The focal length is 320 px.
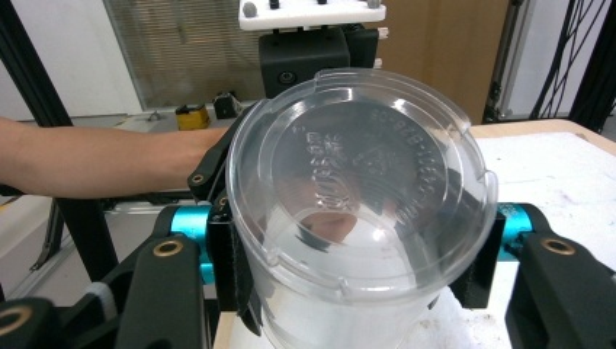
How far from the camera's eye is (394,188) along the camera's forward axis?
0.077 metres

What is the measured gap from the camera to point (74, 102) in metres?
2.449

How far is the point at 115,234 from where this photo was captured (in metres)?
1.364

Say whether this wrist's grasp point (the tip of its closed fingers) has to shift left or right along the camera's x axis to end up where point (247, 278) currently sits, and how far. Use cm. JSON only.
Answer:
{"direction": "left", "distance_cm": 2.5}

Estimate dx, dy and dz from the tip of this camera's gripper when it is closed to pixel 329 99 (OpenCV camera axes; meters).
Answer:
(-0.003, -0.028, -0.023)

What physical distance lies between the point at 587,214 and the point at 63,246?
1.682 metres

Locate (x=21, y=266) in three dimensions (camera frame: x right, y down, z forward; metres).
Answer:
(-1.130, 0.366, 1.238)

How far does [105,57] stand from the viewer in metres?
2.293

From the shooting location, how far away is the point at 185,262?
64 mm

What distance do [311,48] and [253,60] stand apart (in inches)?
95.52

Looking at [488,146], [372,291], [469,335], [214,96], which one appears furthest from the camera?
[214,96]

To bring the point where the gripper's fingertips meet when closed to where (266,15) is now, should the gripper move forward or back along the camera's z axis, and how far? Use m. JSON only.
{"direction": "forward", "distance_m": 0.046}

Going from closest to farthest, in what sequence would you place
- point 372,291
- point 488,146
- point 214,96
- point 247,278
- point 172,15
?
1. point 372,291
2. point 247,278
3. point 488,146
4. point 172,15
5. point 214,96

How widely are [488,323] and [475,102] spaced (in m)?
1.862

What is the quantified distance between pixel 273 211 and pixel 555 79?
52.93 inches

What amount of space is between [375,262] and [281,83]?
125 millimetres

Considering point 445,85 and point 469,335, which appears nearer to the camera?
point 469,335

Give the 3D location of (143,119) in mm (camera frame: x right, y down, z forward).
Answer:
(-1314, -432, 2512)

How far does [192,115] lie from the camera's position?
2294mm

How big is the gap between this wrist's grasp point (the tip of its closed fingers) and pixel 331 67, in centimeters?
8.3

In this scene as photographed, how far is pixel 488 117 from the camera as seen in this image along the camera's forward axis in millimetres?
1932

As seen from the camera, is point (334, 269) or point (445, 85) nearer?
point (334, 269)

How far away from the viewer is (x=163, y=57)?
2.355 m

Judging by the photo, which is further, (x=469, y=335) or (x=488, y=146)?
(x=488, y=146)

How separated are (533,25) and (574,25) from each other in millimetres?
755

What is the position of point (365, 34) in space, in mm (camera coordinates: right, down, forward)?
(34, -83, 186)

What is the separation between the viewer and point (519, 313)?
0.220ft
